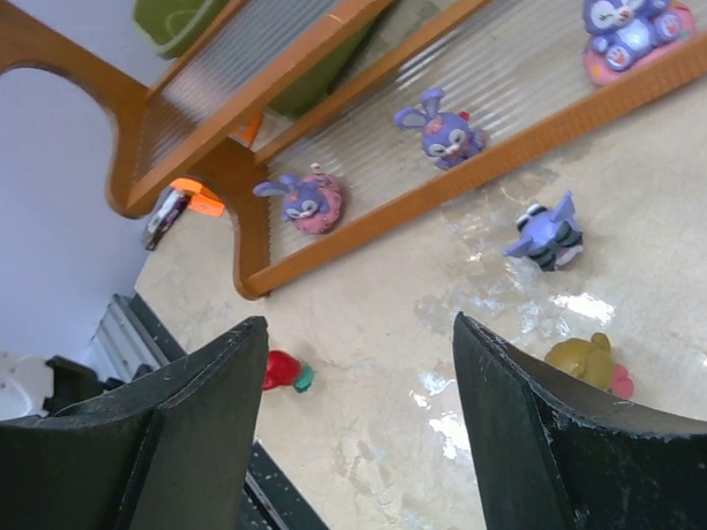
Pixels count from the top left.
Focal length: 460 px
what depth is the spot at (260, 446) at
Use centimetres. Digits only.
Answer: 42.4
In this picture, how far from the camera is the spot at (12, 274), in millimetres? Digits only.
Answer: 642
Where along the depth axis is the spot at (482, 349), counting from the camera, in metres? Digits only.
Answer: 0.111
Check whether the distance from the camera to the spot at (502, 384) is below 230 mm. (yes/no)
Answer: Yes.
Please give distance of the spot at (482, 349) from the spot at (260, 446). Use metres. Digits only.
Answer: 0.367
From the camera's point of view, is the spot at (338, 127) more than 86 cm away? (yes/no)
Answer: No.
